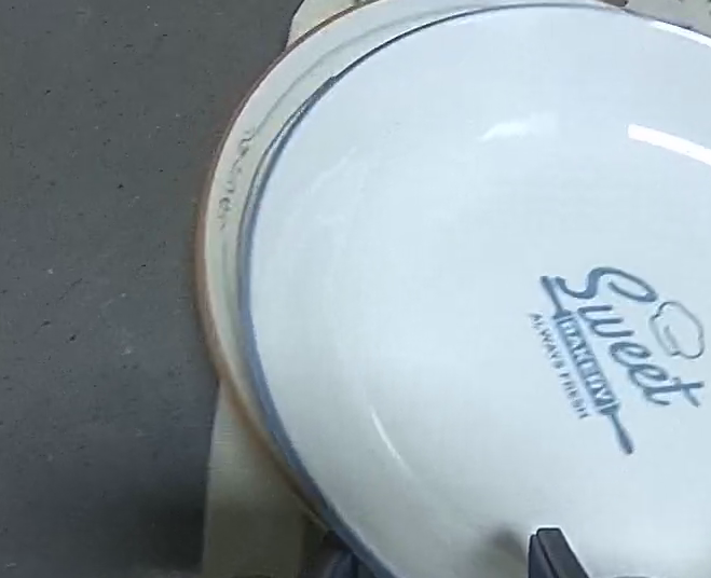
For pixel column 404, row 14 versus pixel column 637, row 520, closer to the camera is pixel column 637, row 520.
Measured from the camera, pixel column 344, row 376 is eighteen centimetres away.
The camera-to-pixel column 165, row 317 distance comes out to twenty-three centimetres.
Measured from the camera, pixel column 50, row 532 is twenty centimetres away.
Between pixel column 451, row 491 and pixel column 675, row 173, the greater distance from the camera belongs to pixel column 675, row 173.
